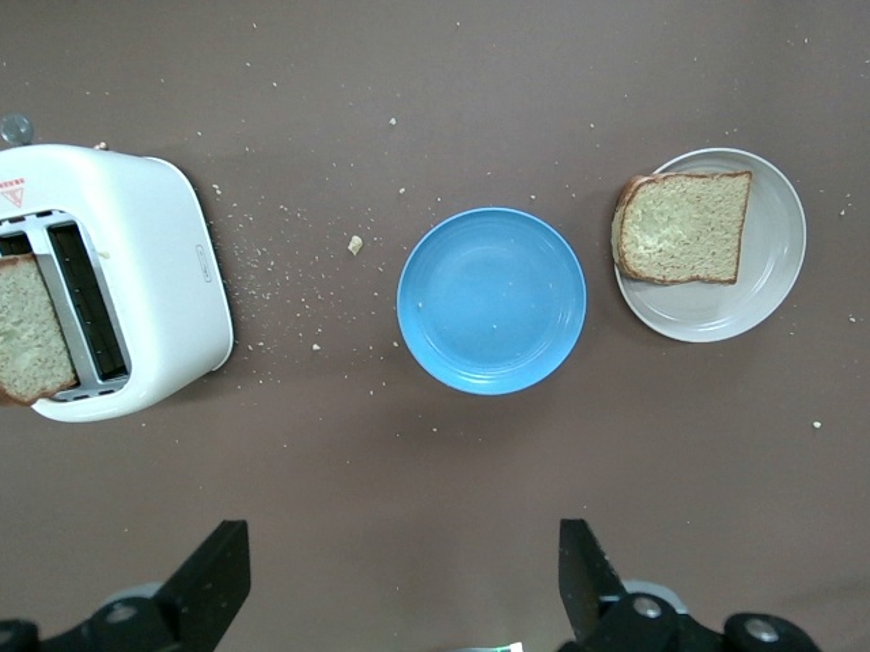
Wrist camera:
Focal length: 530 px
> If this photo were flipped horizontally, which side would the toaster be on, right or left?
right
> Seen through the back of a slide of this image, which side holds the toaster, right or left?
right
